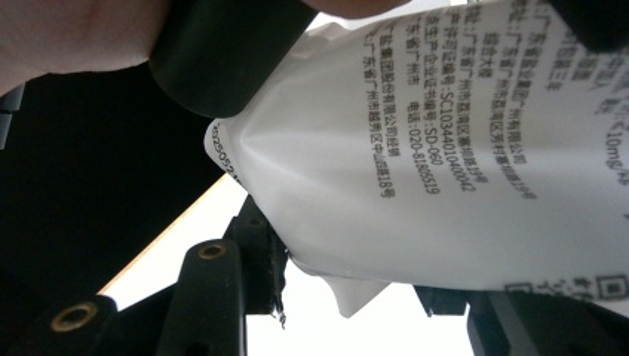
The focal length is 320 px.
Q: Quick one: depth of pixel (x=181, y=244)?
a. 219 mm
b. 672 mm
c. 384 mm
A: c.
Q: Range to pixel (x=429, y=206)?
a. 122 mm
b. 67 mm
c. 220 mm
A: b.
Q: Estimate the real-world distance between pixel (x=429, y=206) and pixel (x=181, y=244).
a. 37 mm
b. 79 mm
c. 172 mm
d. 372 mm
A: d.
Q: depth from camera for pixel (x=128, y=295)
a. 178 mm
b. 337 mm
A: b.
